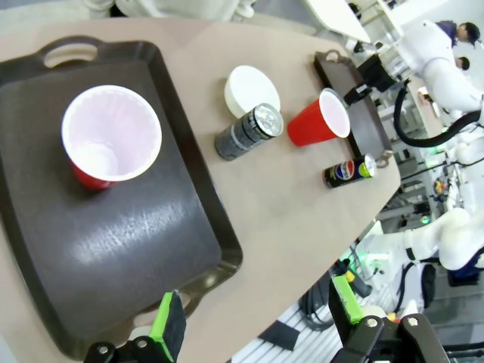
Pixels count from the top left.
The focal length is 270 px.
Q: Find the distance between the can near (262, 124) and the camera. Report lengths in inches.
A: Depth: 14.3 inches.
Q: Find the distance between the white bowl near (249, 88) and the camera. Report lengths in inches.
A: Depth: 18.1 inches.
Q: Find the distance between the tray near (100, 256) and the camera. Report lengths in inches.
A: Depth: 11.6 inches.
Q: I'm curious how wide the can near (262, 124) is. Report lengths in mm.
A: About 46 millimetres across.
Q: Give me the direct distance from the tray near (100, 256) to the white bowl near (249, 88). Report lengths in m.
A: Straight line: 0.357 metres.
